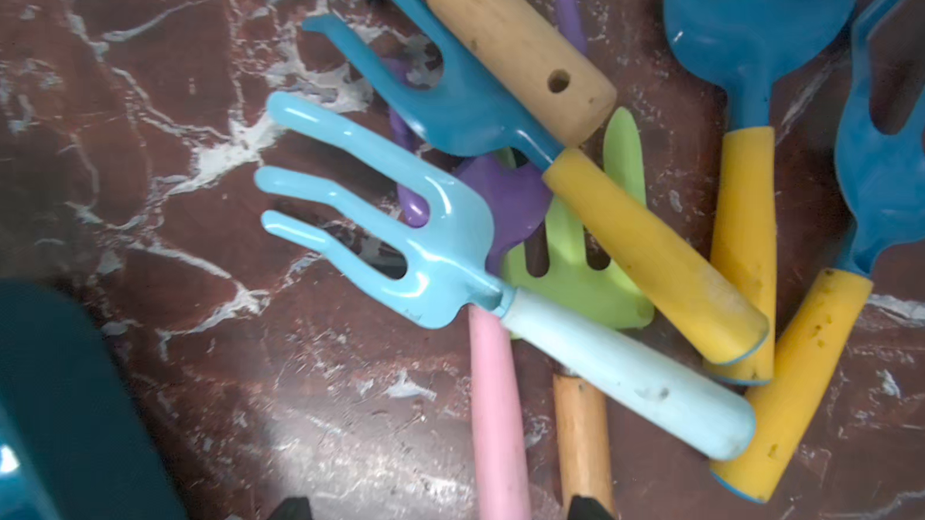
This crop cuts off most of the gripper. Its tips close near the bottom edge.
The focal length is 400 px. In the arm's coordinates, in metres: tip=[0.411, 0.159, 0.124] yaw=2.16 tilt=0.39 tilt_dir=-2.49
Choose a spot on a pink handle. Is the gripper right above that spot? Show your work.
Pink handle: at (494, 422)
Where the gripper would land: (444, 381)
Error right in the image: about 0.023 m
Error up in the image: about -0.011 m
Image right, in the arm's axes = (cos(yaw), sin(yaw)) = (cos(2.16), sin(2.16)) = (-0.556, 0.831)
Image up, in the arm's axes = (-sin(yaw), cos(yaw)) = (-0.831, -0.556)
Move = error right * image right + error up * image up = 0.023 * (-0.556, 0.831) + (-0.011) * (-0.831, -0.556) = (-0.004, 0.025) m
Target = tip + move = (0.411, 0.159) + (-0.004, 0.025) = (0.407, 0.184) m
Distance to move = sqrt((-0.004)^2 + 0.025^2) = 0.025 m
Lined up (within 0.02 m)? 0.025 >= 0.02, so no
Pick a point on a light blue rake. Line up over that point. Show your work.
Light blue rake: at (445, 258)
Where the gripper would land: (444, 381)
Error right in the image: about 0.001 m
Error up in the image: about 0.059 m
Image right, in the arm's axes = (cos(yaw), sin(yaw)) = (cos(2.16), sin(2.16)) = (-0.556, 0.831)
Image up, in the arm's axes = (-sin(yaw), cos(yaw)) = (-0.831, -0.556)
Move = error right * image right + error up * image up = 0.001 * (-0.556, 0.831) + 0.059 * (-0.831, -0.556) = (-0.050, -0.032) m
Target = tip + move = (0.411, 0.159) + (-0.050, -0.032) = (0.361, 0.127) m
Distance to move = sqrt((-0.050)^2 + (-0.032)^2) = 0.059 m
Lined up to begin with (within 0.02 m)? 0.059 >= 0.02, so no
